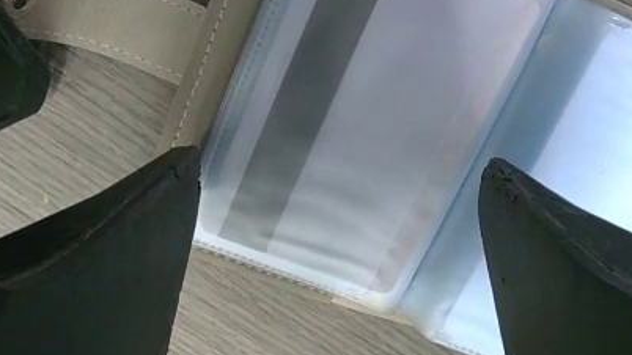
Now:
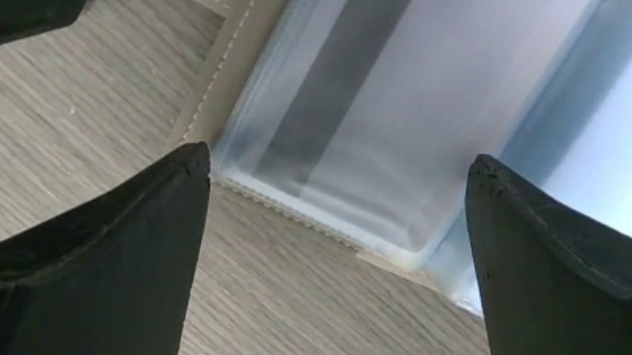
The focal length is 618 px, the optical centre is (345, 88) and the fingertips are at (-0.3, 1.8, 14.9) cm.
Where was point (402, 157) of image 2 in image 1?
[362, 204]
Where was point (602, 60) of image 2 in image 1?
[547, 92]
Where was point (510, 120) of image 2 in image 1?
[465, 156]
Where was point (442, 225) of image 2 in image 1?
[409, 264]
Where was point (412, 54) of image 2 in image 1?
[362, 104]
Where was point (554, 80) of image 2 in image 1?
[503, 115]
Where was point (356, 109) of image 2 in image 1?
[312, 161]
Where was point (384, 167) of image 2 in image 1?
[346, 215]
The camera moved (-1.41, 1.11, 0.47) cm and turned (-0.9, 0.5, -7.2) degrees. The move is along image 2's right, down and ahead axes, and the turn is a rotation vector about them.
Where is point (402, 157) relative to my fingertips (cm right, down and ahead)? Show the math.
Same point in image 1: (362, 204)
Lens distortion: small
Without the rotation = (362, 204) rotated by (0.9, -0.5, 7.2) degrees = (343, 195)
Shift in x = 343 - 402 = -59 px
Pixels from centre = 343 - 345 = -2 px
Depth = (focal length · move right - pixels from centre · move ahead) / shift = (618 · (-1.41) - (-2) · 0.47) / (-59) = (-871.38 - (-0.94)) / (-59) = -870.44 / (-59) = 14.8 cm
Right of the camera = (x - centre x) · depth / focal length = (402 - 345) · 14.8 / 618 = 1.4 cm
Down from the camera = (y - centre y) · depth / focal length = (157 - 88) · 14.8 / 618 = 1.7 cm
Offset = (right, down, depth) - fingertips = (1.4, 1.7, 14.8) - (-0.3, 1.8, 14.9) = (1.7, -0.1, -0.1) cm
If I closed now, would that point be between the fingertips? yes
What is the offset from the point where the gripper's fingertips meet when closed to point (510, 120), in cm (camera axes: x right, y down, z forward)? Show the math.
Same point in image 1: (465, 156)
Lens distortion: small
Without the rotation = (465, 156) rotated by (0.9, -0.5, 7.2) degrees = (450, 160)
Shift in x = 450 - 510 = -60 px
Pixels from centre = 450 - 345 = 105 px
Depth = (focal length · move right - pixels from centre · move ahead) / shift = (618 · (-1.41) - 105 · 0.47) / (-60) = (-871.38 - 49.35) / (-60) = -920.73 / (-60) = 15.3 cm
Right of the camera = (x - centre x) · depth / focal length = (510 - 345) · 15.3 / 618 = 4.1 cm
Down from the camera = (y - centre y) · depth / focal length = (120 - 88) · 15.3 / 618 = 0.8 cm
Offset = (right, down, depth) - fingertips = (4.1, 0.8, 15.3) - (-0.3, 1.8, 14.9) = (4.4, -1.0, 0.4) cm
If I closed now, would that point be between the fingertips? maybe
